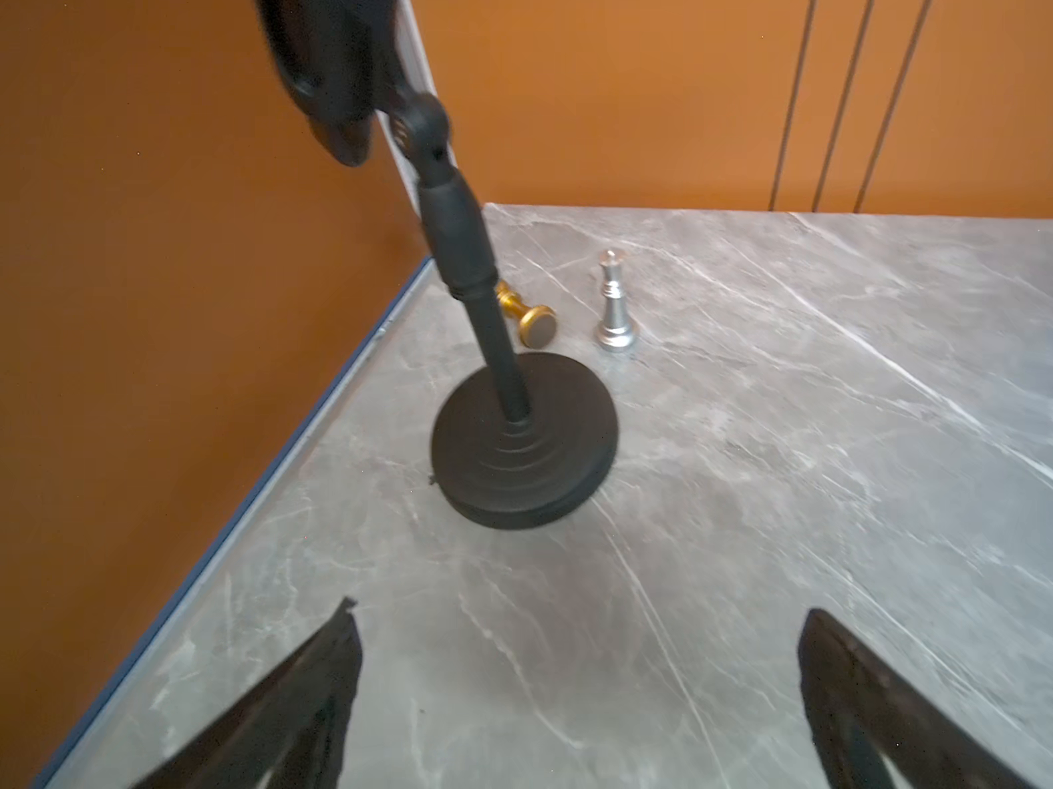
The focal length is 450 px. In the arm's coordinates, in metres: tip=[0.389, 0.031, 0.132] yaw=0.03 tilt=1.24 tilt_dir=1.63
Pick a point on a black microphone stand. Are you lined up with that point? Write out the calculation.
Black microphone stand: at (526, 438)
Where the gripper would land if lowered vertically: (610, 736)
Error right in the picture ≈ -0.041 m
Error up in the picture ≈ 0.125 m
Picture right, in the arm's axes = (cos(yaw), sin(yaw)) = (cos(0.03), sin(0.03)) = (1.000, 0.030)
Picture up, in the arm's axes = (-sin(yaw), cos(yaw)) = (-0.030, 1.000)
Move = error right × picture right + error up × picture up = -0.041 × (1.000, 0.030) + 0.125 × (-0.030, 1.000) = (-0.045, 0.124) m
Goal = tip + move = (0.389, 0.031) + (-0.045, 0.124) = (0.344, 0.155) m
Distance to move = √((-0.045)² + 0.124²) = 0.132 m
Lined up (within 0.02 m)? 0.132 ≥ 0.02, so no
